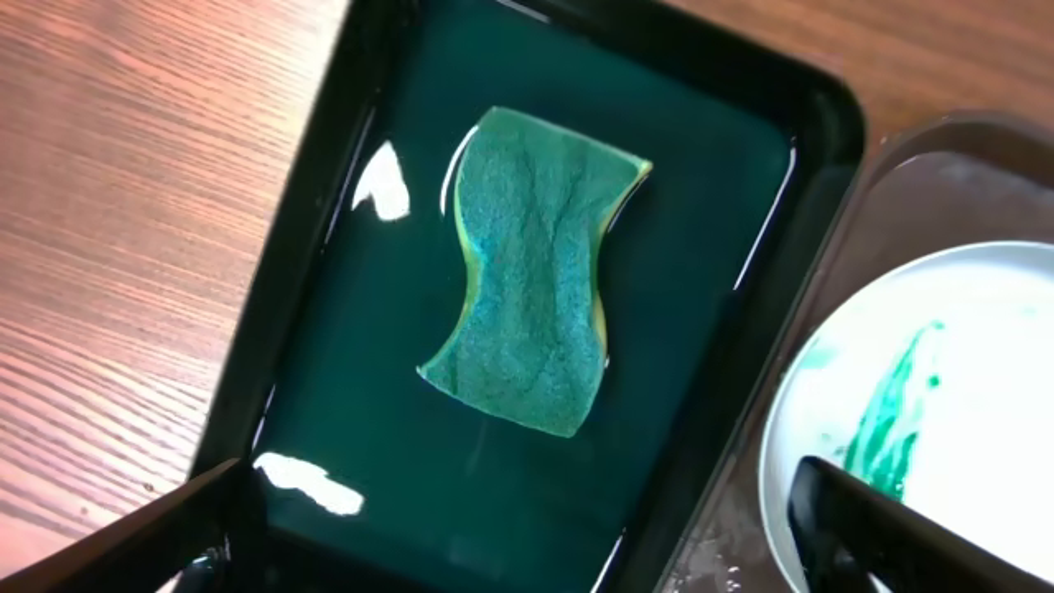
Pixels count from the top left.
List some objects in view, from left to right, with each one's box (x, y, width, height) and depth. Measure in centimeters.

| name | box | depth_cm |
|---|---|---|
| black tray | [193, 0, 670, 593] | 23.2 |
| green sponge | [418, 107, 233, 330] | 19.8 |
| brown tray | [662, 112, 392, 481] | 22.4 |
| white plate | [759, 242, 295, 349] | 23.3 |

